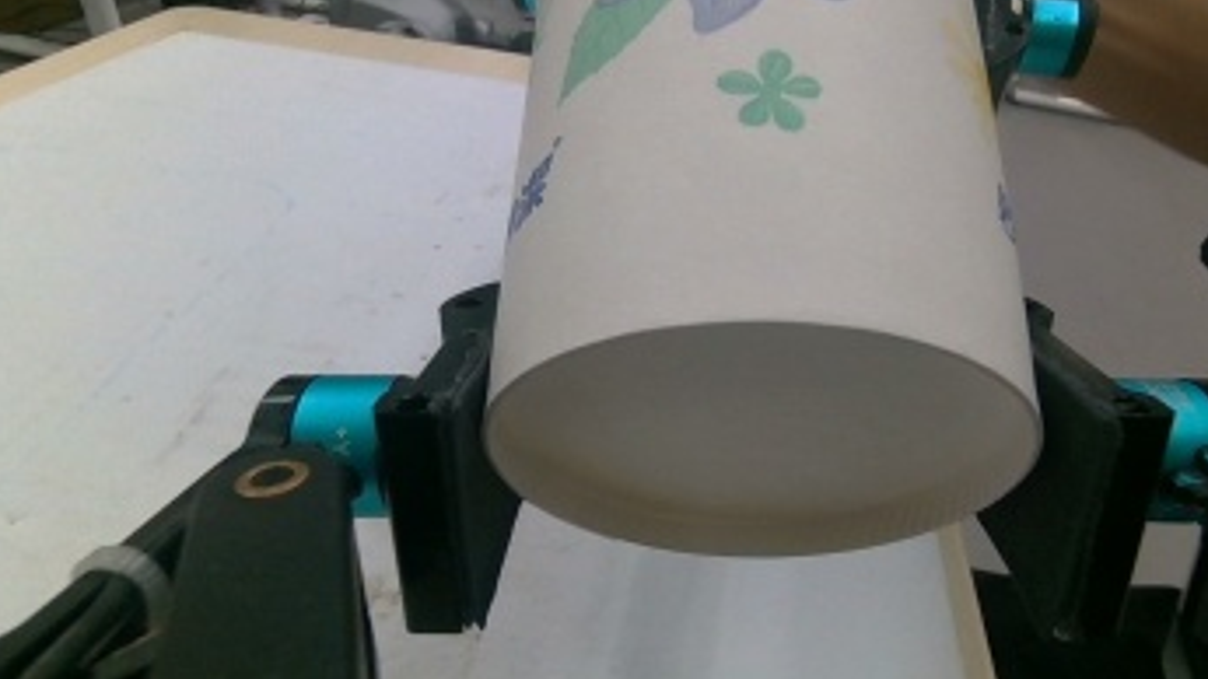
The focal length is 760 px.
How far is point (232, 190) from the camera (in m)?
0.387
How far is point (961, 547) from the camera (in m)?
0.260
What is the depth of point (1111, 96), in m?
0.305
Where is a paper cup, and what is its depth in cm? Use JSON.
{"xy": [765, 397], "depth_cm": 7.3}
